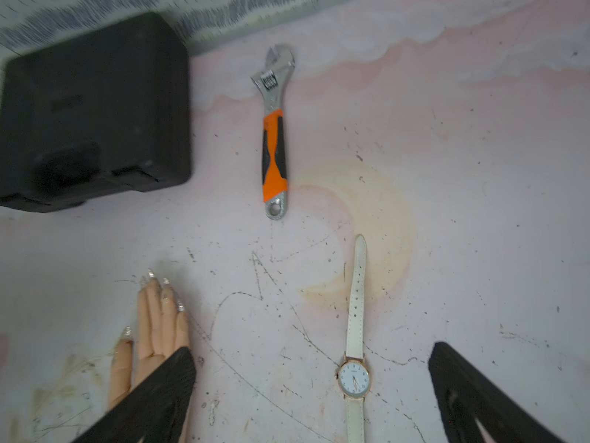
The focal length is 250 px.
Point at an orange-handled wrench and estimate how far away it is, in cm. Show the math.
Location: (270, 79)
Edges: (265, 211), (274, 46)
Apparent size = sqrt((274 - 265)^2 + (211 - 46)^2) = 165 px
True size: about 19.2 cm
Depth = focal length * true size / apparent size = 250 * 19.2 / 165 = 29.1 cm
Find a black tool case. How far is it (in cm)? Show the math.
Location: (93, 133)
Edges: (69, 39), (102, 195)
Apparent size = sqrt((102 - 69)^2 + (195 - 39)^2) = 159 px
True size: about 18.5 cm
Depth = focal length * true size / apparent size = 250 * 18.5 / 159 = 29.1 cm
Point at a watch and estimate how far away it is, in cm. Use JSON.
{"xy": [353, 374], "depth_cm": 24.0}
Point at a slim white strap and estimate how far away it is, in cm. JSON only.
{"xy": [356, 309], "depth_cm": 25.0}
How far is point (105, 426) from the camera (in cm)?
6.0
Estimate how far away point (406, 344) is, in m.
0.237
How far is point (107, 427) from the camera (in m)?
0.060
